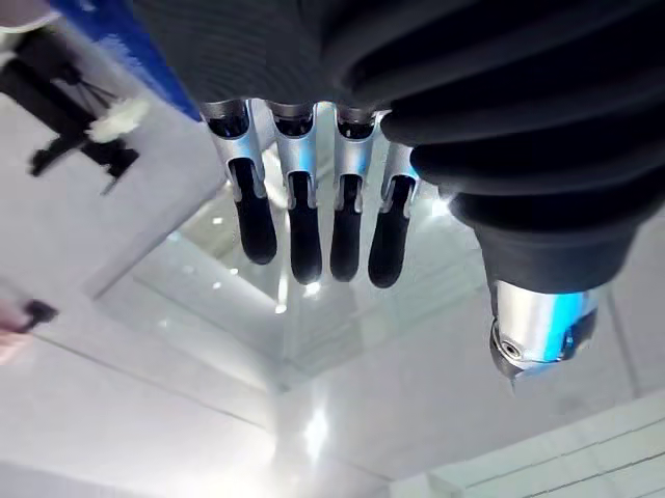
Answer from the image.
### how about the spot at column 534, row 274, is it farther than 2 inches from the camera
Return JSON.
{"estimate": true}

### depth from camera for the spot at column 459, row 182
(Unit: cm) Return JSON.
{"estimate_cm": 7.9}

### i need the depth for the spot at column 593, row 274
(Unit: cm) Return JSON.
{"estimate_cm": 12.4}

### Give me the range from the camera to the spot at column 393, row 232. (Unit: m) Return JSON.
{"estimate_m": 0.133}

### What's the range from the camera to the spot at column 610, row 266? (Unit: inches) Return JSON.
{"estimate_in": 4.9}

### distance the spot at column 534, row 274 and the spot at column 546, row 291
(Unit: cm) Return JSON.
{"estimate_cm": 1.5}

